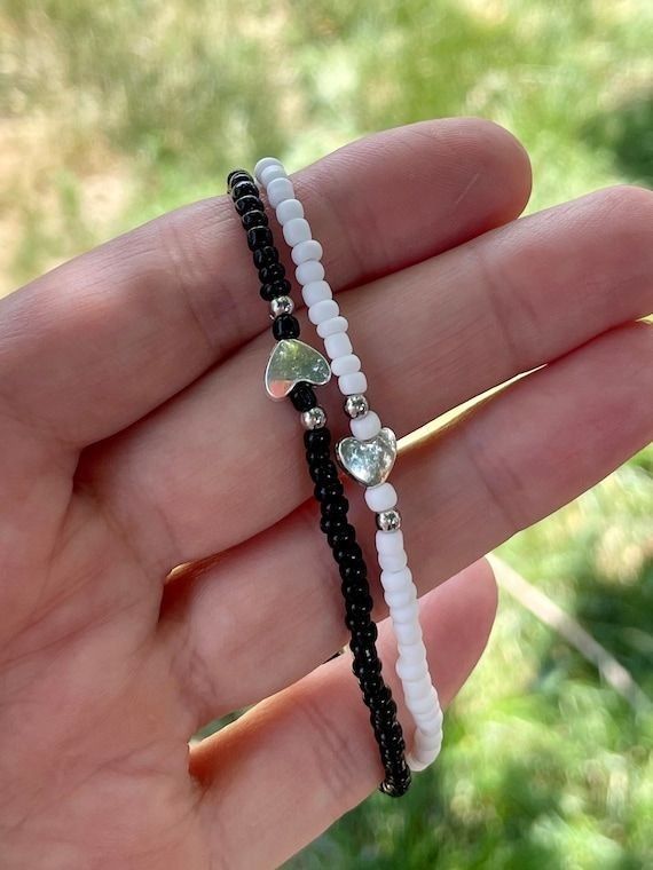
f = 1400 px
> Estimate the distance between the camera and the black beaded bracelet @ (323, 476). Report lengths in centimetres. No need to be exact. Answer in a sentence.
Looking through the camera, the black beaded bracelet @ (323, 476) is about 16 cm away.
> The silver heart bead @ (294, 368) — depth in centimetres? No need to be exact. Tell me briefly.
The depth of the silver heart bead @ (294, 368) is 16 cm.
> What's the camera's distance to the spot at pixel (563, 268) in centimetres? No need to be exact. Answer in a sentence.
From the viewpoint of this photo, the spot at pixel (563, 268) is 17 cm away.
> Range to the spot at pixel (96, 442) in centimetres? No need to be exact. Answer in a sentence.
From where the picture was taken, the spot at pixel (96, 442) is about 17 cm away.
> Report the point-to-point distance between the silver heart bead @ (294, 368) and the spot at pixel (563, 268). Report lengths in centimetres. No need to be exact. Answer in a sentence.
Measured in 3D, the distance from the silver heart bead @ (294, 368) to the spot at pixel (563, 268) is 3 cm.
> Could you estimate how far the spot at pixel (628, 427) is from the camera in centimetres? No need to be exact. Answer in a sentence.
The distance from the camera to the spot at pixel (628, 427) is 17 cm.
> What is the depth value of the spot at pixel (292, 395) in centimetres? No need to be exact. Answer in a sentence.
Measured from the camera, the spot at pixel (292, 395) is 16 cm away.
